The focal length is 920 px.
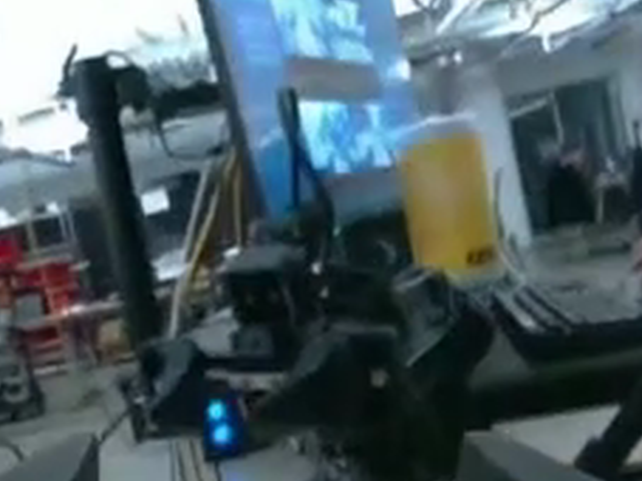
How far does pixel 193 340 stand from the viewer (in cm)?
62.0

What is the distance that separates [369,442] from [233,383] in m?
0.101

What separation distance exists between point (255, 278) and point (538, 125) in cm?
450.5

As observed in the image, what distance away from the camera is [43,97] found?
4.821 meters

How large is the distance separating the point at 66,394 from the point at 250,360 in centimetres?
475.3

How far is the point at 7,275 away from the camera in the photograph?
16.502 feet

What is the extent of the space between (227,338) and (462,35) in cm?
448.3

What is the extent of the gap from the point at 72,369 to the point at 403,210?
4.119m

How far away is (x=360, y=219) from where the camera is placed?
1237 millimetres

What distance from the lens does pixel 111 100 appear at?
117.5 cm

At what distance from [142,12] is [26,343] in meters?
1.946

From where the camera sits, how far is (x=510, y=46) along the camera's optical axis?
489.7cm

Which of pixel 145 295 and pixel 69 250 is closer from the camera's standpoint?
pixel 145 295

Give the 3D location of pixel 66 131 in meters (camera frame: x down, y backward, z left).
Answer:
(-0.588, -4.851, 1.380)

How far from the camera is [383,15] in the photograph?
5.314 ft

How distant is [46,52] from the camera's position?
4.788 metres

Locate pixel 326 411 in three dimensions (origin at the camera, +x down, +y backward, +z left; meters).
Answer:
(0.104, -0.554, -0.002)

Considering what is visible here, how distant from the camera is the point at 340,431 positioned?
0.575m

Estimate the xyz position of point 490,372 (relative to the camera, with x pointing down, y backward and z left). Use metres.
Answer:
(0.149, -1.054, -0.186)
